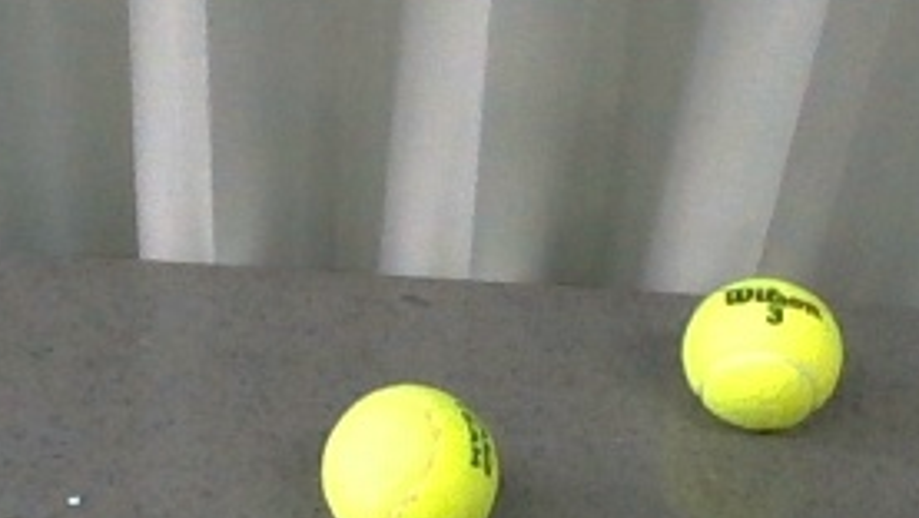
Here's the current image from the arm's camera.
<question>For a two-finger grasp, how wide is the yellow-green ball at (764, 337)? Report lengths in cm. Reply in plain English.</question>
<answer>From the image, the width of the yellow-green ball at (764, 337) is estimated at 6.8 centimetres.</answer>
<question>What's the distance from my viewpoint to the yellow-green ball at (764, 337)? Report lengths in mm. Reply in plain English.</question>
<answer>Looking through the camera, the yellow-green ball at (764, 337) is about 574 millimetres away.</answer>
